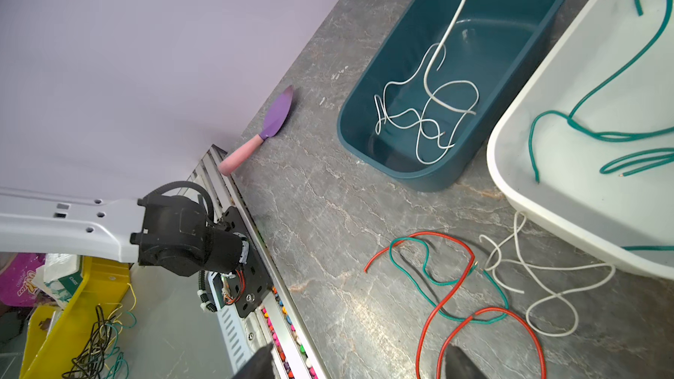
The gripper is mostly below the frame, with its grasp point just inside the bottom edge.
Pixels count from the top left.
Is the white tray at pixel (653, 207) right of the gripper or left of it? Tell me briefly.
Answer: I'd say right.
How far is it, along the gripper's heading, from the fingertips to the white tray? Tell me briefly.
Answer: I'd say 4.5 inches.
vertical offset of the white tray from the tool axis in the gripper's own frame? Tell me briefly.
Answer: Looks like 0.2 inches up.
